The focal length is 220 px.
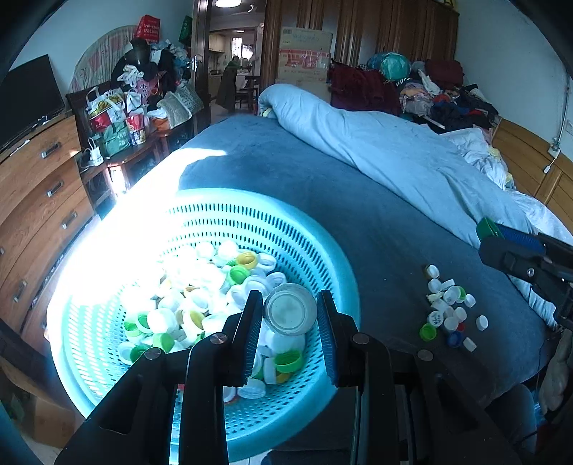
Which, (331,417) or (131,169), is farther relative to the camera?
(131,169)

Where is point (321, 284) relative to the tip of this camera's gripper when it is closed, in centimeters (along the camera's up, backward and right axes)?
(-1.0, -10.7, 3.9)

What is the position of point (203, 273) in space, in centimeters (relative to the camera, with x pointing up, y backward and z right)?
(-3.9, -27.4, -10.7)

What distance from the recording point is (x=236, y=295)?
240 mm

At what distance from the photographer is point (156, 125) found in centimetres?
116.1

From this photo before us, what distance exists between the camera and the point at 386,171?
24.23 inches

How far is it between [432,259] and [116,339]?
591 millimetres

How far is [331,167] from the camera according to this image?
26.64 inches

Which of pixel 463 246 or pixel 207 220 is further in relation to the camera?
pixel 463 246

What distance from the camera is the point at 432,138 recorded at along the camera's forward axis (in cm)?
92.1

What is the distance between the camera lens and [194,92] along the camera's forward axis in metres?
1.486

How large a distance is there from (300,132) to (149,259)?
76.5 cm

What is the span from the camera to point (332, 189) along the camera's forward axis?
572mm

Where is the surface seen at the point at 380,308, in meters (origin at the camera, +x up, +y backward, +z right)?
(-0.103, -0.316, 0.151)

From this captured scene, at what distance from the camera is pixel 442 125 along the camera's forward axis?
107.1 centimetres

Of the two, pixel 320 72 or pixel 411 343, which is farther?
pixel 320 72

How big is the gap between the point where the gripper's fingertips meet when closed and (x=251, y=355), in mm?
54

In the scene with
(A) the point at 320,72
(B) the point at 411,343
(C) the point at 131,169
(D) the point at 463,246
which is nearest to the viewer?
(B) the point at 411,343

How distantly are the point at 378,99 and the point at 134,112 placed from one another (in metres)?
1.655

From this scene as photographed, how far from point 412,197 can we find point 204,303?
603 millimetres

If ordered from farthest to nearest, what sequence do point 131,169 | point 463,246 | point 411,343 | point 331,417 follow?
point 131,169, point 463,246, point 411,343, point 331,417

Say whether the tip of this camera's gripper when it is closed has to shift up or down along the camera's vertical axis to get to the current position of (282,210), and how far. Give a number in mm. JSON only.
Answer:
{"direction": "up", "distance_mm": 78}

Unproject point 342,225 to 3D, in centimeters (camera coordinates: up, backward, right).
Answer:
(3.8, -46.0, 12.1)

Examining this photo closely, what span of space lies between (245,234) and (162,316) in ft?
0.552

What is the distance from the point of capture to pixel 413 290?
347 mm

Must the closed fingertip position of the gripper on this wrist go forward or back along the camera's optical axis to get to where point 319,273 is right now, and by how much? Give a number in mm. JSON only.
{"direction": "forward", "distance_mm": 113}

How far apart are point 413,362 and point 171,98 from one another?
185.6 centimetres
